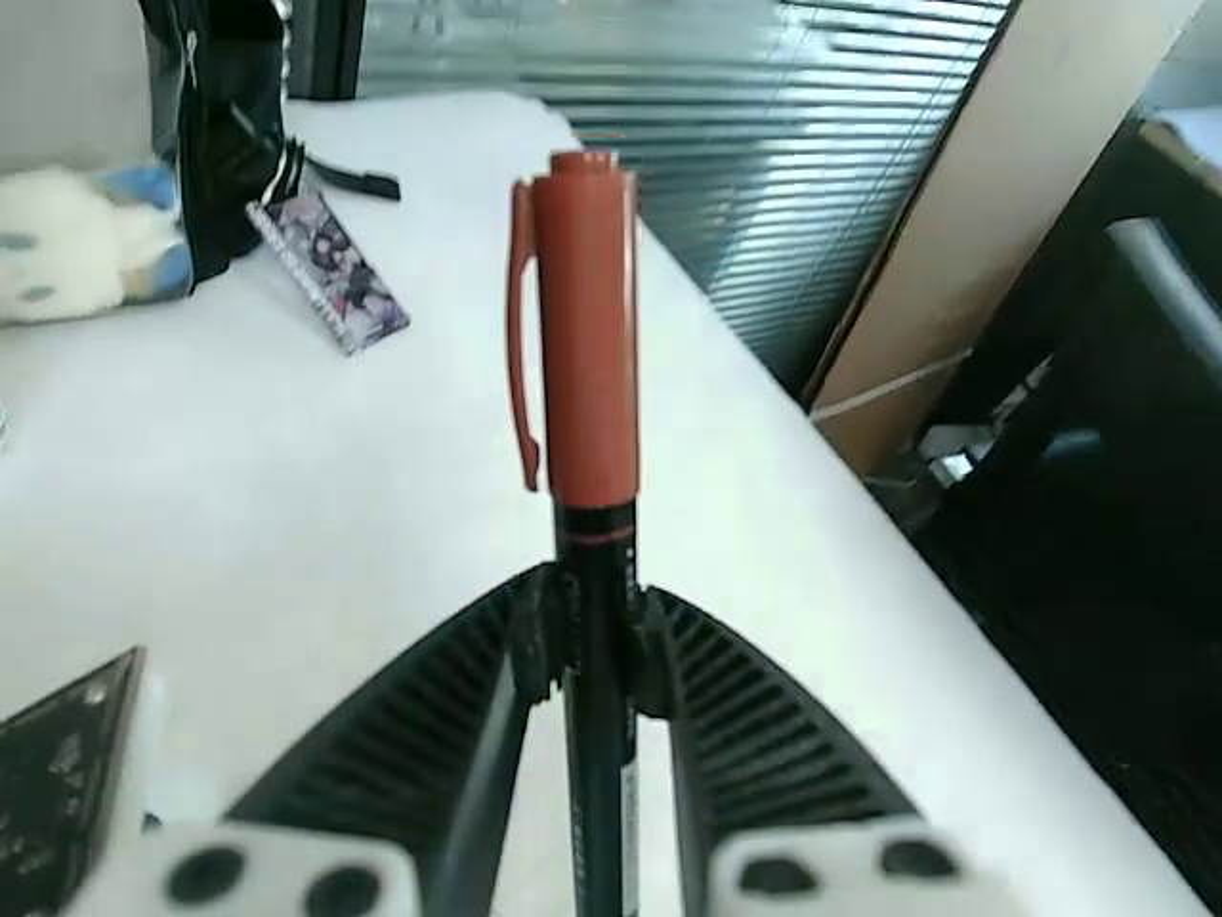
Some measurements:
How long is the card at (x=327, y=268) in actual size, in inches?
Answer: I'd guess 3.9 in.
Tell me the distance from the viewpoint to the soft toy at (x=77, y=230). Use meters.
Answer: 0.425 m.
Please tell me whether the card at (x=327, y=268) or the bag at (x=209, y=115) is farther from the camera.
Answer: The card is more distant.
